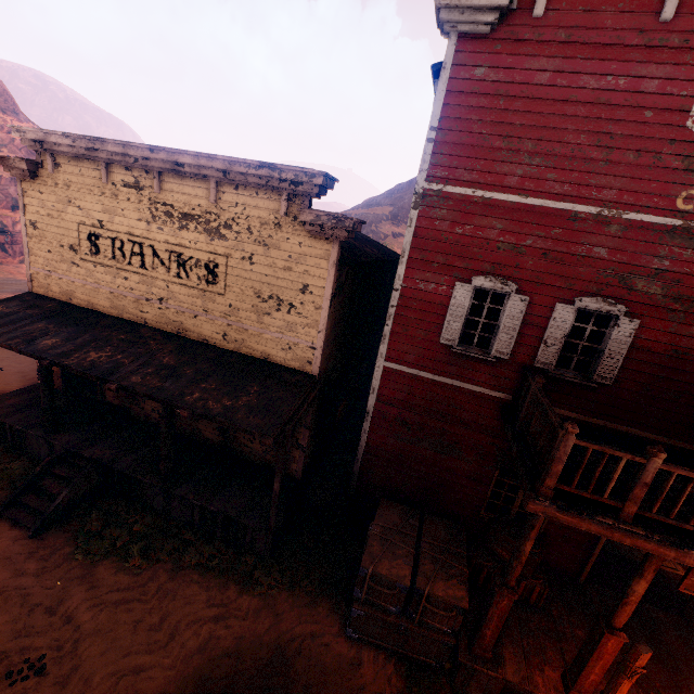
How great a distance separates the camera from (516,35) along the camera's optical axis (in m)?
6.16

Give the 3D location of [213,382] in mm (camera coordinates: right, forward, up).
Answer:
(-3166, 8203, -833)

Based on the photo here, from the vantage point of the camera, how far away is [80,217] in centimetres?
986

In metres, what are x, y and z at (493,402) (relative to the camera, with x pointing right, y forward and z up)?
(3.34, 7.89, -1.27)

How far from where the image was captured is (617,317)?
6.75 meters

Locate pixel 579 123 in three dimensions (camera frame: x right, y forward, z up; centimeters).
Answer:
(416, 621, 401)

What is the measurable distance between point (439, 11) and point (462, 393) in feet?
24.4

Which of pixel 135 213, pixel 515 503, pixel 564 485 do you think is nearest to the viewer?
pixel 564 485

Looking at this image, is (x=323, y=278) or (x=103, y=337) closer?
(x=323, y=278)

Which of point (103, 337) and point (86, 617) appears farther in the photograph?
point (103, 337)

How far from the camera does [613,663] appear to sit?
262 inches

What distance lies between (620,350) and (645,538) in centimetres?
370

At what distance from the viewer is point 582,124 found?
20.3 ft

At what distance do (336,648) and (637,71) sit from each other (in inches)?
467

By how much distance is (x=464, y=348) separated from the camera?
7.72m

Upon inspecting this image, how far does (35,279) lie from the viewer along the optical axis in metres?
11.0

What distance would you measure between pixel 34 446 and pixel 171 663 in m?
7.54

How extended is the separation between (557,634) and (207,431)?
9.71 m

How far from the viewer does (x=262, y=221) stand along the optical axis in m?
8.30

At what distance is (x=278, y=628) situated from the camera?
7109 millimetres

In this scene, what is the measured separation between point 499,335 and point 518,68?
194 inches

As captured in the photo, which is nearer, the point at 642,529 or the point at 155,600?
the point at 642,529

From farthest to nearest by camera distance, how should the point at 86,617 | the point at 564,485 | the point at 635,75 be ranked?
the point at 86,617
the point at 635,75
the point at 564,485
